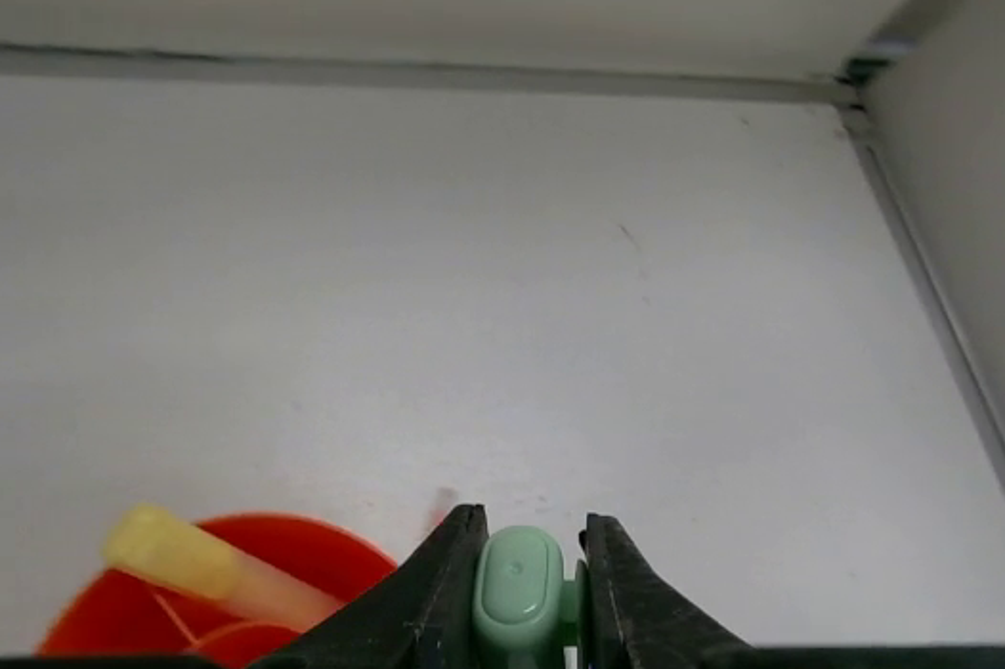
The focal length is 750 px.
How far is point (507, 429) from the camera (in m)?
0.439
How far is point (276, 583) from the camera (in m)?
0.292
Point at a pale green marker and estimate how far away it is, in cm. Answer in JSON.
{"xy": [524, 606], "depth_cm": 11.2}
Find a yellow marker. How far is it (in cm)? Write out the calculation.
Pixel: (151, 543)
Edges: (211, 600), (233, 547)
Span in pixels = √((233 - 211)² + (600 - 547)²) = 57 px
Actual span ≈ 2.0 cm
Distance = focal length × actual span / span in pixels = 750 × 2.0 / 57 = 26.3 cm
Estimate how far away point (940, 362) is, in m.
0.609
